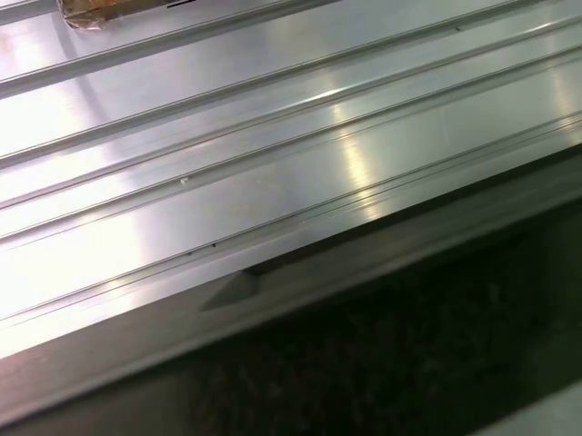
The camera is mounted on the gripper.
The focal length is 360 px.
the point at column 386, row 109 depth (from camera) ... 210 millimetres
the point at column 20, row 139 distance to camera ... 190 millimetres
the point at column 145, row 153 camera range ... 196 millimetres
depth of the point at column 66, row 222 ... 190 millimetres
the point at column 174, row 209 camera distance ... 195 millimetres
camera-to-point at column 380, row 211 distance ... 204 millimetres
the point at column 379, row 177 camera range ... 206 millimetres
